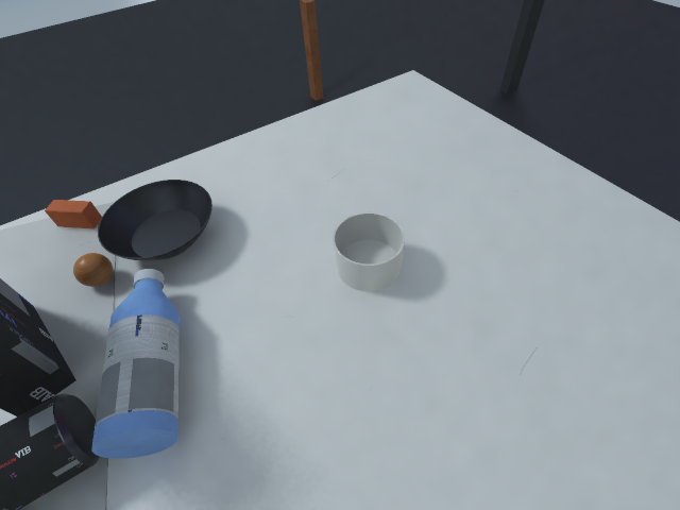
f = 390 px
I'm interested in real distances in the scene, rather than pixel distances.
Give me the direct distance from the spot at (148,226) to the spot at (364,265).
Around 12 inches.
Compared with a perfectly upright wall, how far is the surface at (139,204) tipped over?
Around 38 degrees.
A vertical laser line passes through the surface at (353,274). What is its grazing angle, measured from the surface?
Around 1 degree.
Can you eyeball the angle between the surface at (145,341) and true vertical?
Around 64 degrees.
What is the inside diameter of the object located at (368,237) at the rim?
Around 3 inches.
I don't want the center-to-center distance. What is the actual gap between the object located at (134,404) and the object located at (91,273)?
Around 2 inches.
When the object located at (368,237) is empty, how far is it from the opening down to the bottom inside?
Around 2 inches.
